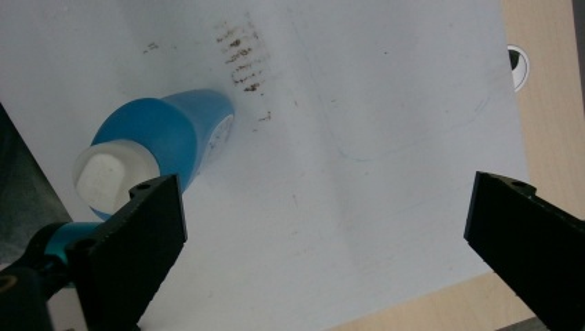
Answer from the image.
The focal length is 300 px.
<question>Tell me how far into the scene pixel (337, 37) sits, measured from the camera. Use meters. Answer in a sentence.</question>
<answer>Pixel (337, 37) lies at roughly 0.300 meters from the camera.</answer>
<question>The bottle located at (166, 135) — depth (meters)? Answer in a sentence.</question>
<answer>Relative to the camera, the bottle located at (166, 135) sits at a depth of 0.149 meters.</answer>
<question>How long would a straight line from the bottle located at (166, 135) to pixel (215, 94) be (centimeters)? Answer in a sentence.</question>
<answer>A straight line from the bottle located at (166, 135) to pixel (215, 94) would be 14.9 centimeters long.</answer>
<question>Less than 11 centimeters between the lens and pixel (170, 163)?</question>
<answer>no</answer>
